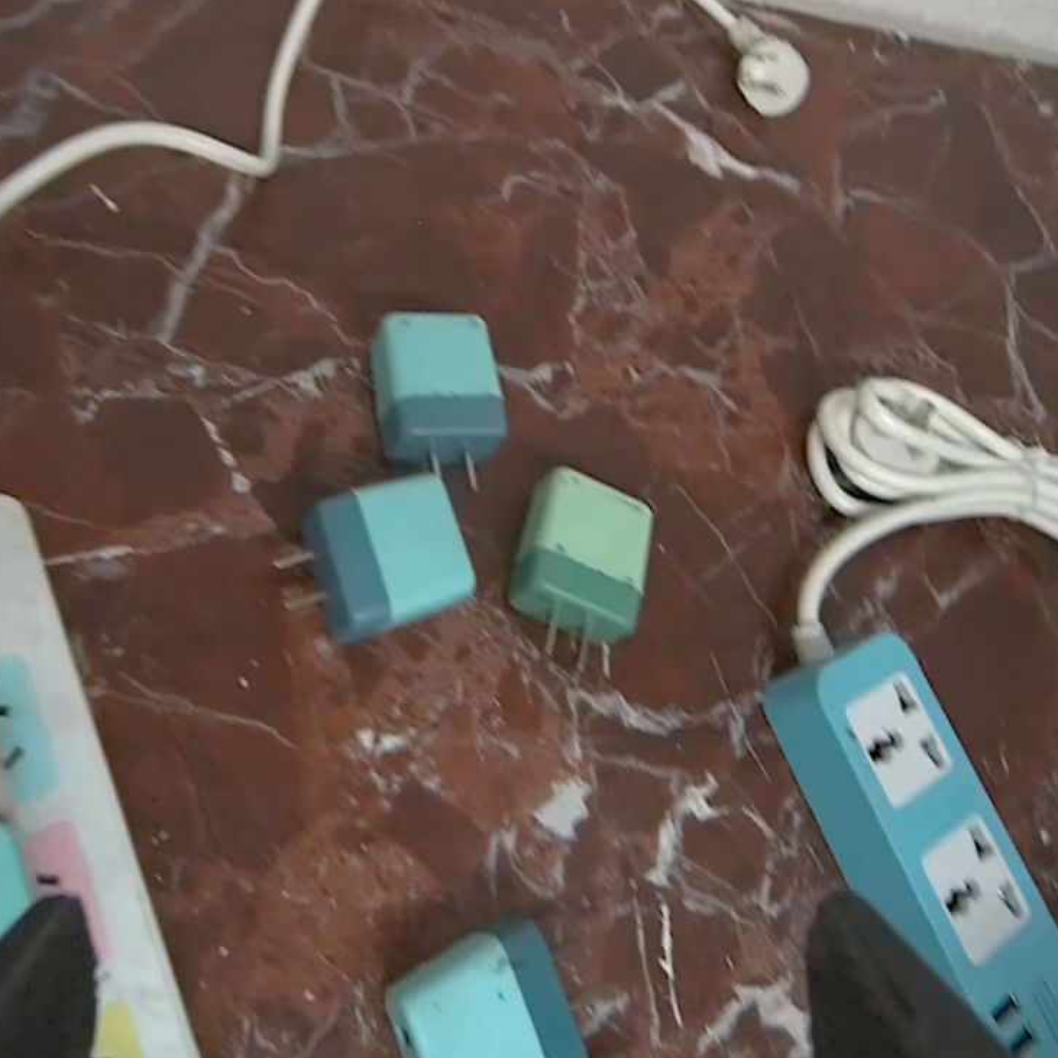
**Question:** Edge to edge, how wide is the teal plug at pixel (390, 550) (inches)? Number only.
**Answer:** 1.9

**Question:** Quick one: depth of the teal plug at pixel (390, 550) (inches)? Number only.
**Answer:** 12.3

